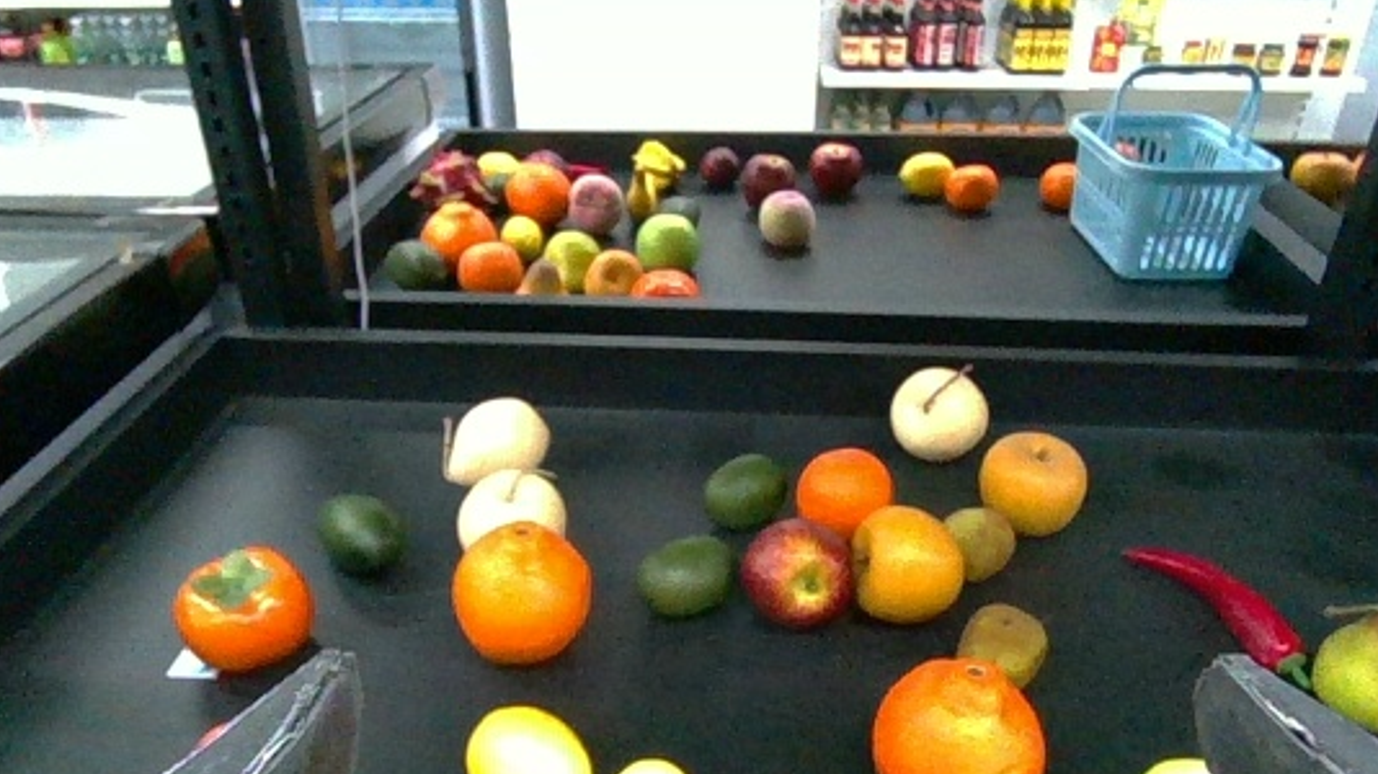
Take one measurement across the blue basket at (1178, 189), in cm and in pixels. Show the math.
True span ~ 29.2 cm
Opposite edges: (1077, 172), (1281, 172)
Span in pixels = 1281 - 1077 = 204 px
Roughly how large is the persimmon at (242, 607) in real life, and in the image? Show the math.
True span ~ 8.4 cm
Opposite edges: (222, 556), (266, 666)
Span in pixels = sqrt((266 - 222)**2 + (666 - 556)**2) = 118 px
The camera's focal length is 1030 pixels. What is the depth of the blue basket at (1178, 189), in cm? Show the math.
Depth = focal length * true span / span in pixels = 1030 * 29.2 / 204 = 147.4 cm
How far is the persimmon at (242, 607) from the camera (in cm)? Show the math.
Depth = focal length * true span / span in pixels = 1030 * 8.4 / 118 = 73.3 cm
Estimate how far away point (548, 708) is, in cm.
71.4
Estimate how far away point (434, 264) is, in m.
1.50
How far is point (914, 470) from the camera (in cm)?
99.9
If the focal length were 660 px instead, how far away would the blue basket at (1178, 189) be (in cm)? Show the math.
Depth = focal length * true span / span in pixels = 660 * 29.2 / 204 = 94.5 cm
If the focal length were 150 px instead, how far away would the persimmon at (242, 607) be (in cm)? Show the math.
Depth = focal length * true span / span in pixels = 150 * 8.4 / 118 = 10.7 cm
